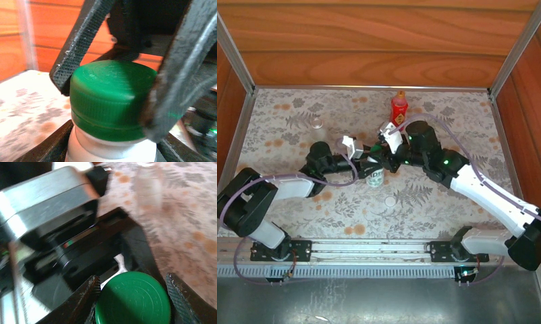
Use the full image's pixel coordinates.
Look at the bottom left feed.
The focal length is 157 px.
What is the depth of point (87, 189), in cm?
7.7
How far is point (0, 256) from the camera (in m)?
0.38
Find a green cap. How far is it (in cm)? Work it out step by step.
Pixel: (131, 300)
Edges: (98, 297), (168, 297)
Apparent span = 168 - 98 = 70 px
Real span ≈ 3.7 cm
Depth = focal length · real span / apparent span = 157 · 3.7 / 70 = 8.3 cm
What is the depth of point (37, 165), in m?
0.13
